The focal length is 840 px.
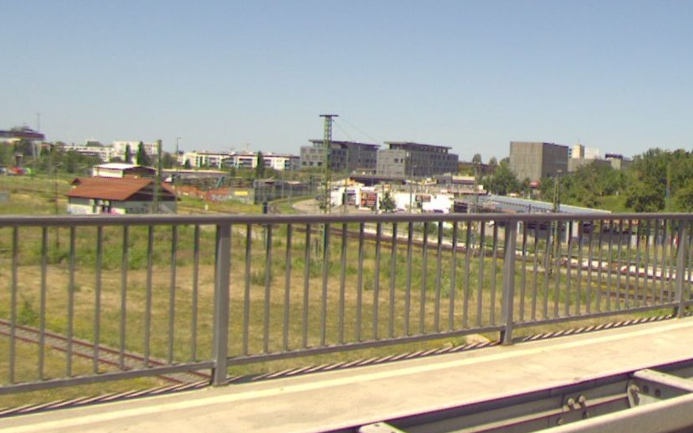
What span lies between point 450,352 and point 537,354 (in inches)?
185

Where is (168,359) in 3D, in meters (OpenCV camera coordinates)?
(-8.61, 6.80, 43.43)

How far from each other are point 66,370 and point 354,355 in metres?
13.1

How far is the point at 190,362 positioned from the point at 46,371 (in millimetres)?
6386

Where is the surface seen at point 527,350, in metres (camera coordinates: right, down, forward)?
(9.86, 7.05, 44.80)

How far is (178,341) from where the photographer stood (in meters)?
46.1

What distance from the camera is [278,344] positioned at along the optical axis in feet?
149

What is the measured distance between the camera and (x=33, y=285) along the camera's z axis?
64.5 m

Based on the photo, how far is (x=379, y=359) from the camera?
41.5m

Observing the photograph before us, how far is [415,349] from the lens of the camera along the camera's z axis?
44.7 m

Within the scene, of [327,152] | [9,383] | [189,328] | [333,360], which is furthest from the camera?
[327,152]

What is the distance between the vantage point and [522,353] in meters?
44.5

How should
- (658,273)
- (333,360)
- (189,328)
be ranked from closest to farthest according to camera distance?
1. (658,273)
2. (333,360)
3. (189,328)

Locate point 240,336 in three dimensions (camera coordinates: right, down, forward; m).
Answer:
(-5.53, 6.26, 46.80)

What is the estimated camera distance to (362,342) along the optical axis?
46.5m

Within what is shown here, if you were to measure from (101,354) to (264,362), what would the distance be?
9079 millimetres

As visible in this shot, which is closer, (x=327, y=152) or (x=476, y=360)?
(x=476, y=360)

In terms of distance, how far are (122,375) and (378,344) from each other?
1331cm

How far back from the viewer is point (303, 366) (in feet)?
133

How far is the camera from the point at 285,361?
41.4m

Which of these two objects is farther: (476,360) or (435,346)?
(435,346)

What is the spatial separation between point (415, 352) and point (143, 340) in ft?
47.8
